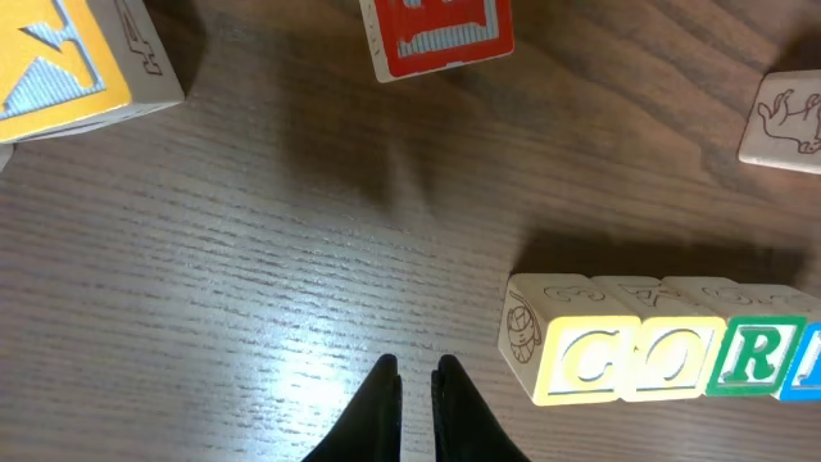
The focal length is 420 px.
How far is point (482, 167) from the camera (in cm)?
13.0
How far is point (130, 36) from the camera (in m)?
0.088
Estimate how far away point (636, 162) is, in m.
0.139
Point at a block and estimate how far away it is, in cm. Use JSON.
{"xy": [86, 76], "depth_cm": 7.9}
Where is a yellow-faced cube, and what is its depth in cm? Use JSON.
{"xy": [568, 329], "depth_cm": 11.8}
